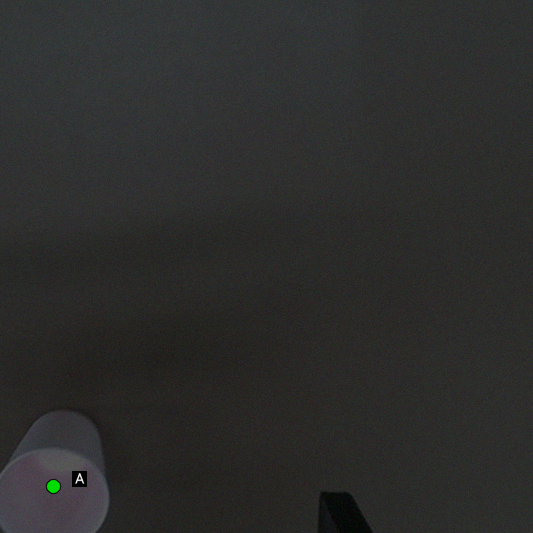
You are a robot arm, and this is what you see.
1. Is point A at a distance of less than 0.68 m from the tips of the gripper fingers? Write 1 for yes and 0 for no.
1
